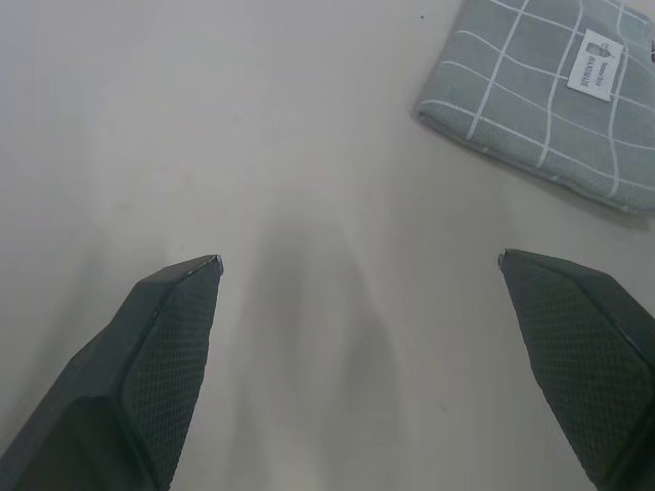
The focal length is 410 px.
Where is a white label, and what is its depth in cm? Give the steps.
Pixel: (595, 71)
Opposite edges: (576, 57), (616, 72)
Apparent size = √((616 - 576)² + (72 - 57)²) = 43 px
Physical size ≈ 2.5 cm
Distance from the camera = focal length · physical size / apparent size = 410 · 2.5 / 43 = 23.8 cm
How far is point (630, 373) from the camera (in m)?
0.058
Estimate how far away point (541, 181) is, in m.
0.193
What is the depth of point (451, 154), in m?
0.192
